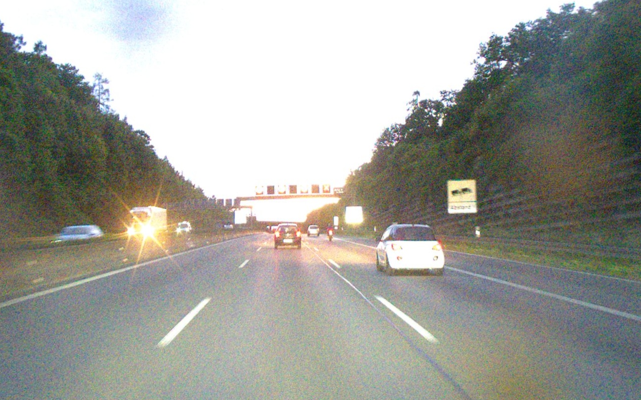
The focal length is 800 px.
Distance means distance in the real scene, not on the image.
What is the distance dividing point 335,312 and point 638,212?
76.6 feet

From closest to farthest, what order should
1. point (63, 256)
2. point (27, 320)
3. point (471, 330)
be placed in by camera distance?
1. point (471, 330)
2. point (27, 320)
3. point (63, 256)

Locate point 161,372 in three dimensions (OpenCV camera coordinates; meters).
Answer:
(-1.60, 1.67, 8.07)

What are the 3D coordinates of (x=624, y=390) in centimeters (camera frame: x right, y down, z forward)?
(277, 165, 734)

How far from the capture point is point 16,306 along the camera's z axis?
14513 mm

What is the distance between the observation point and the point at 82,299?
52.4 ft

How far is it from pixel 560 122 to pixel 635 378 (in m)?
39.8

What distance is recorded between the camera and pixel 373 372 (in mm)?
8154

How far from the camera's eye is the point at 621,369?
836 centimetres

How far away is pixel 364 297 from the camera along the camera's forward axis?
16.2 m

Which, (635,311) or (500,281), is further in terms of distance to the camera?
(500,281)

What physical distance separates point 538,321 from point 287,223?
115 feet

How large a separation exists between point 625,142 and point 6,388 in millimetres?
32996

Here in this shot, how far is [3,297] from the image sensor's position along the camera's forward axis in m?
16.3

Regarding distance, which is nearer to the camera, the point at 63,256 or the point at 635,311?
the point at 635,311

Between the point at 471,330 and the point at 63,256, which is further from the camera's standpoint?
the point at 63,256

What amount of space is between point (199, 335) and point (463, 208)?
154ft

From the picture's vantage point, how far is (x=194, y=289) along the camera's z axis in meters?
18.1

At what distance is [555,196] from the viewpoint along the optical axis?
44.1m

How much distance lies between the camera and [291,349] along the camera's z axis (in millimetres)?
9677

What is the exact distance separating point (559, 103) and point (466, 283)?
1204 inches

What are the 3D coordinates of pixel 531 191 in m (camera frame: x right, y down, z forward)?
(12.50, -0.51, 47.92)

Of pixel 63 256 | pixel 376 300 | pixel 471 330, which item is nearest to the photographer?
pixel 471 330
